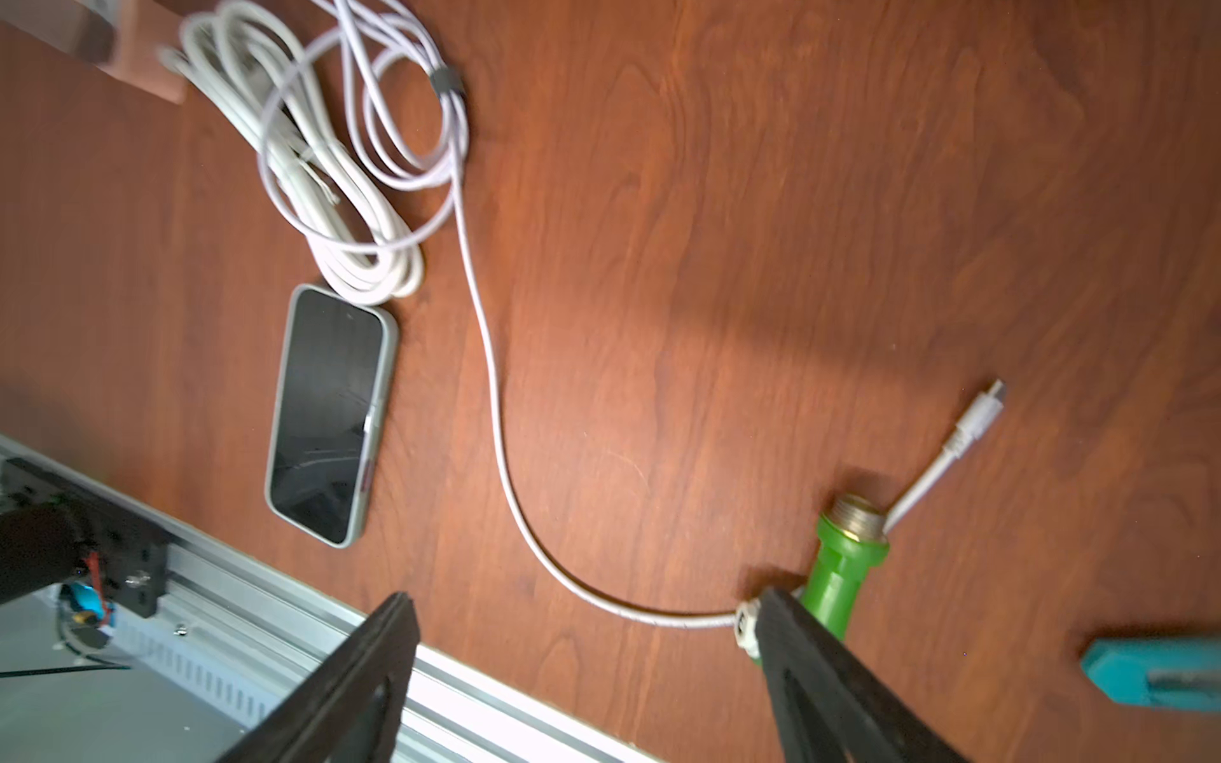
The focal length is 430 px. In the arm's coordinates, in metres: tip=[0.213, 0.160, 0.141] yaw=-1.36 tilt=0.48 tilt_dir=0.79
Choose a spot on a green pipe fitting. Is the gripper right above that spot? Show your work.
Green pipe fitting: at (854, 547)
Where the gripper would land: (667, 461)
Gap right in the image ≈ 0.083 m
Gap up in the image ≈ -0.024 m
Image right, in the arm's axes = (cos(yaw), sin(yaw)) = (cos(-1.36), sin(-1.36)) = (0.209, -0.978)
Image up, in the arm's axes = (-sin(yaw), cos(yaw)) = (0.978, 0.209)
Move = gap right × image right + gap up × image up = 0.083 × (0.209, -0.978) + (-0.024) × (0.978, 0.209) = (-0.006, -0.086) m
Target = tip + move = (0.213, 0.160) + (-0.006, -0.086) = (0.207, 0.074) m
Distance to move = √((-0.006)² + (-0.086)²) = 0.086 m
Lined up (within 0.02 m)? 0.086 ≥ 0.02, so no
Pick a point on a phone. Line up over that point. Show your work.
Phone: at (341, 340)
Where the gripper would land: (667, 461)
Gap right in the image ≈ -0.203 m
Gap up in the image ≈ 0.059 m
Image right, in the arm's axes = (cos(yaw), sin(yaw)) = (cos(-1.36), sin(-1.36)) = (0.209, -0.978)
Image up, in the arm's axes = (-sin(yaw), cos(yaw)) = (0.978, 0.209)
Move = gap right × image right + gap up × image up = -0.203 × (0.209, -0.978) + 0.059 × (0.978, 0.209) = (0.015, 0.211) m
Target = tip + move = (0.213, 0.160) + (0.015, 0.211) = (0.228, 0.371) m
Distance to move = √(0.015² + 0.211²) = 0.212 m
Already lined up (within 0.02 m)? 0.212 ≥ 0.02, so no
